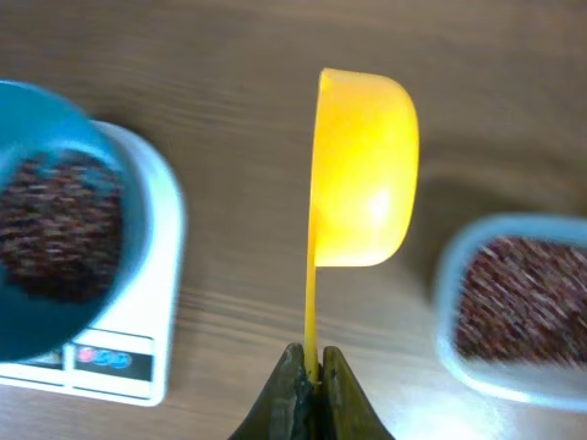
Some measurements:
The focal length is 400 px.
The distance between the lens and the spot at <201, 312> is 0.341 metres.
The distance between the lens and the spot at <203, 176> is 0.338 metres.
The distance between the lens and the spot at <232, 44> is 0.333 metres.
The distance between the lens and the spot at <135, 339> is 0.325 metres.
